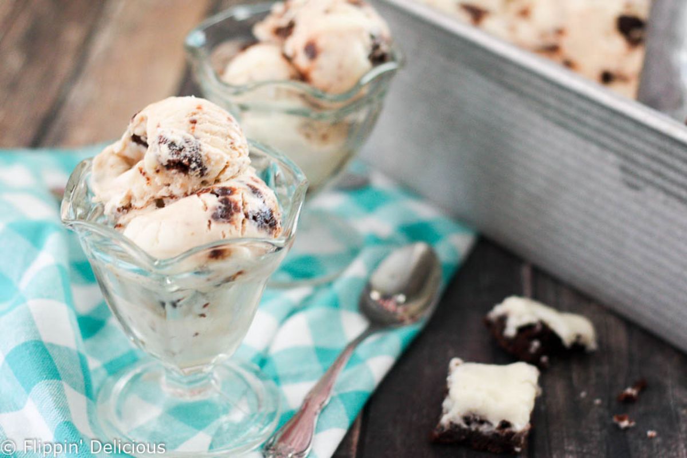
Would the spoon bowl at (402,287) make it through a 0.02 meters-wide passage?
No
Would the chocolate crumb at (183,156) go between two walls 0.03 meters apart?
Yes
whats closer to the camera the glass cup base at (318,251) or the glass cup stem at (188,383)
The glass cup stem
